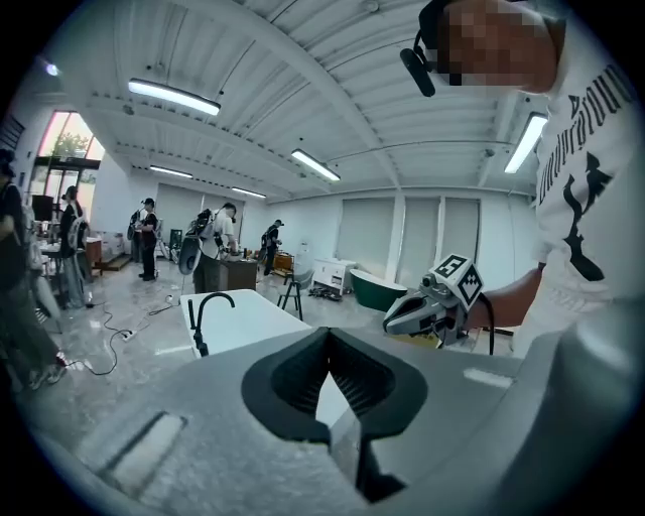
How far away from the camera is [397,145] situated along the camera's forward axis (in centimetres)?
173.3

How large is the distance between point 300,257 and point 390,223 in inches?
115.50

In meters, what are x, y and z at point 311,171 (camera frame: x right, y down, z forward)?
(-0.300, -2.043, 3.493)

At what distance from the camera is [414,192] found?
10.088 ft

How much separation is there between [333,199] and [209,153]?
3.44 meters

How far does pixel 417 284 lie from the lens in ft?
10.27

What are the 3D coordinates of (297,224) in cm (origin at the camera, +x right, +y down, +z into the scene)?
(-90.9, -105.2, 518.1)

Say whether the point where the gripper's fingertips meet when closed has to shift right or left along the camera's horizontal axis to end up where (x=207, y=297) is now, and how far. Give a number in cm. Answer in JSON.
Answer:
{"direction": "left", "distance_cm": 64.9}

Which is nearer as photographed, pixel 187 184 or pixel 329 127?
pixel 329 127

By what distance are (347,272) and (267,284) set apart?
6.617 ft

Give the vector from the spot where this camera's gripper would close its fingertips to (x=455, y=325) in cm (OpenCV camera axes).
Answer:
(21.9, 6.9, 9.4)

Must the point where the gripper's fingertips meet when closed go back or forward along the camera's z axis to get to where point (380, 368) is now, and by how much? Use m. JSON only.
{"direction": "back", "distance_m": 0.045}

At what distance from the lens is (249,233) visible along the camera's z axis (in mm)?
5178

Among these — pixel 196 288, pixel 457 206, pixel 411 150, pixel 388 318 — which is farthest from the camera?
pixel 457 206

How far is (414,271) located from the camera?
3.19 m

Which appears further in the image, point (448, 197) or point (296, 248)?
point (296, 248)

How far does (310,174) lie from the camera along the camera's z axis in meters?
3.55

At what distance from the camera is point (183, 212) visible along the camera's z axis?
4.11 m

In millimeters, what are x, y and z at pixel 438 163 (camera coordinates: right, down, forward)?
(2059, -1633, 2122)

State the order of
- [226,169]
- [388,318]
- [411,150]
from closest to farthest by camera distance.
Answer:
1. [388,318]
2. [411,150]
3. [226,169]

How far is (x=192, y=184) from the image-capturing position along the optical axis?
12.900 ft

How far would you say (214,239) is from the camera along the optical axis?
1640mm

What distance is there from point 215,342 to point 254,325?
307mm

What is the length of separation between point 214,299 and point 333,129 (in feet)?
8.76

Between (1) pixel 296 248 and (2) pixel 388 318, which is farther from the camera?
(1) pixel 296 248

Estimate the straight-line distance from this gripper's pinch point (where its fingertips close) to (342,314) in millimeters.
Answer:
2704

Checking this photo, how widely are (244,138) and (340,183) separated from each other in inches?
103.40
